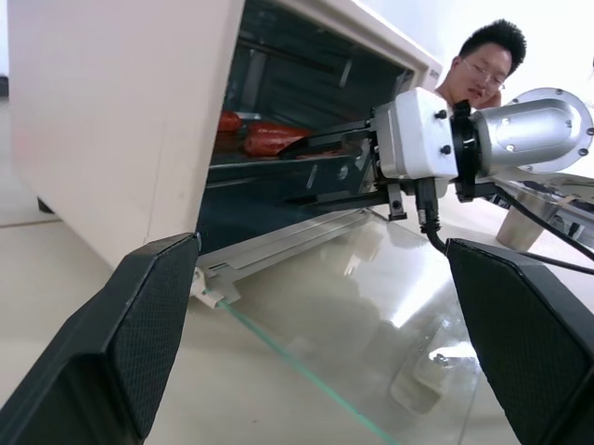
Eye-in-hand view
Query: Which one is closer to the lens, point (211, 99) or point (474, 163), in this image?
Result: Point (211, 99).
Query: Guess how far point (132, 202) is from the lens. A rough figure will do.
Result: Approx. 20 centimetres.
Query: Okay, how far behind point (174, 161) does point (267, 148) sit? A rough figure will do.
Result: Approx. 14 centimetres.
